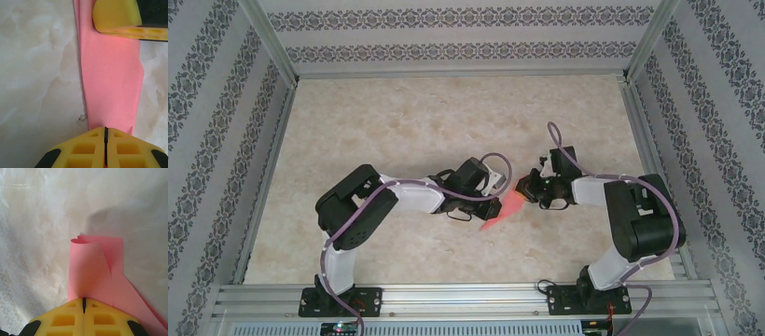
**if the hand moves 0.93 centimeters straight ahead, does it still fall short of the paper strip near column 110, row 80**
yes

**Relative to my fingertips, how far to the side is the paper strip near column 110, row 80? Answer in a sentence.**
It's 0.3 centimeters to the right.

